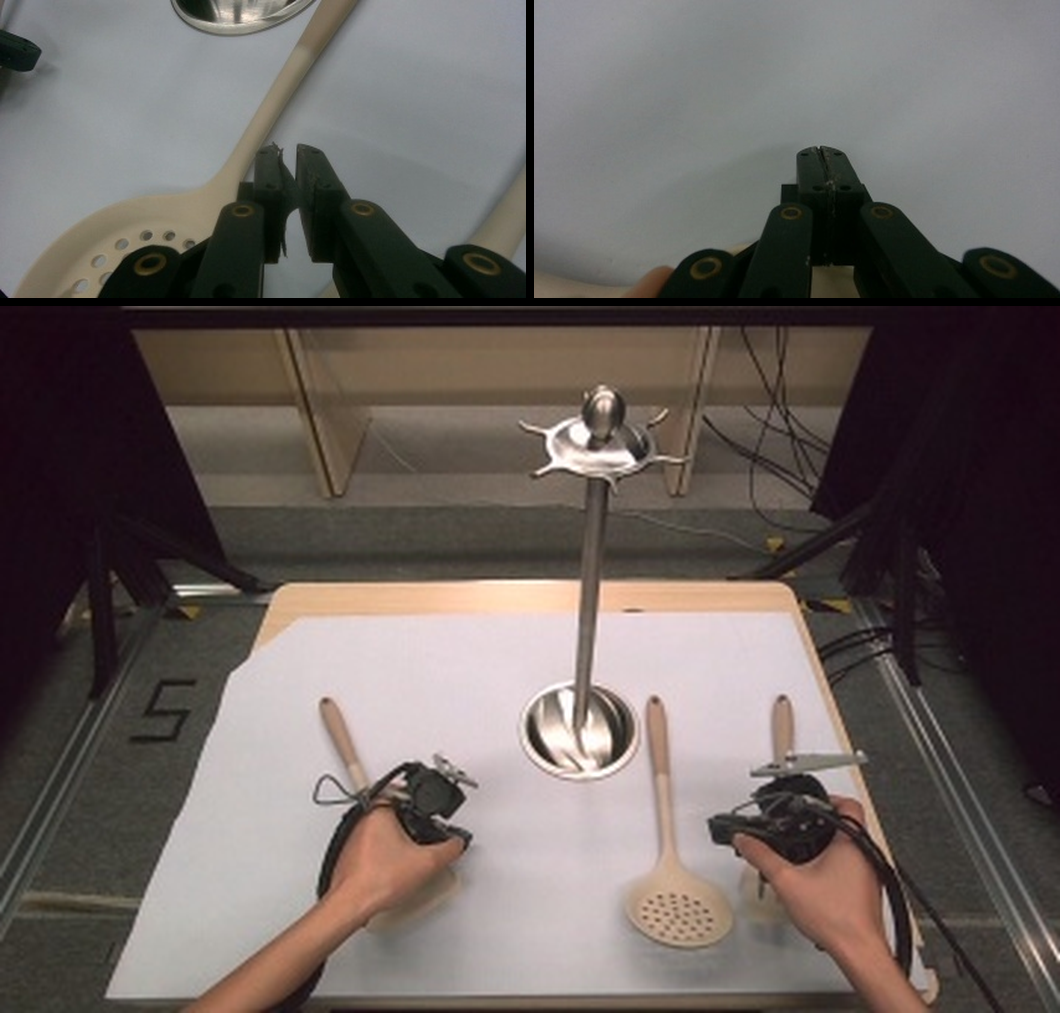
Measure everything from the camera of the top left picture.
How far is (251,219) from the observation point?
0.224ft

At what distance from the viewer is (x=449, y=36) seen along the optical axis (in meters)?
0.176

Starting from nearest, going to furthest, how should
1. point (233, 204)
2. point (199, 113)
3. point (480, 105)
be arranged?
1. point (233, 204)
2. point (480, 105)
3. point (199, 113)

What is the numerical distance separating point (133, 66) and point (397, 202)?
22.4cm

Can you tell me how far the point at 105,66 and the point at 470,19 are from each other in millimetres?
282

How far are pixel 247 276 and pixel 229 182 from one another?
0.121 meters

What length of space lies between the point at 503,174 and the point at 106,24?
0.323m

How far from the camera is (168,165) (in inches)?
7.40

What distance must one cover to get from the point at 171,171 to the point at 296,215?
0.297ft

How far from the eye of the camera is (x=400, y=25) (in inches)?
7.33

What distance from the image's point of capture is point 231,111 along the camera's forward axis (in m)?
0.192

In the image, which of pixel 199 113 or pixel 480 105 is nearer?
pixel 480 105

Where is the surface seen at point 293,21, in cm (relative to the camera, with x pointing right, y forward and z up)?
(2.4, 20.7, 9.8)

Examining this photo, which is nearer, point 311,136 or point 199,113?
point 311,136

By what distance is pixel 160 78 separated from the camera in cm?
21.6

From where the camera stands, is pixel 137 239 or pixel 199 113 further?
pixel 199 113

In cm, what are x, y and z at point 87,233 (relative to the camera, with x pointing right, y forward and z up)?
(-11.4, 17.4, -5.5)

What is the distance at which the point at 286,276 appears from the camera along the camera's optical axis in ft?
0.486

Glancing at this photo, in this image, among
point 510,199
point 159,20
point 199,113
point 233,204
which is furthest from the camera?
point 159,20

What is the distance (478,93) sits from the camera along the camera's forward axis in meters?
0.159

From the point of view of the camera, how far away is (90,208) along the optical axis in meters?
0.189

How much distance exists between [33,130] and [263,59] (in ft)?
0.668

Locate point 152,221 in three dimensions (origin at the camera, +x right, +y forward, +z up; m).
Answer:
(-0.071, 0.172, -0.046)
